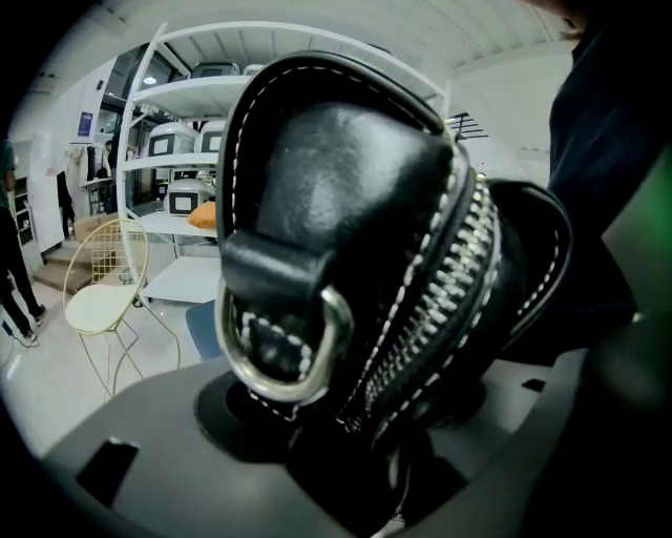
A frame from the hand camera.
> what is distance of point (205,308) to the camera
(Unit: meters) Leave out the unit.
0.553
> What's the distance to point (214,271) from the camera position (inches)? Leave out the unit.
47.0
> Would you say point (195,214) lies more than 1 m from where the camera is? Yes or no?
No.
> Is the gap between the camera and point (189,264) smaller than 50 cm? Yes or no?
No.
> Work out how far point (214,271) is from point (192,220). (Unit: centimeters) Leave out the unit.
77.9
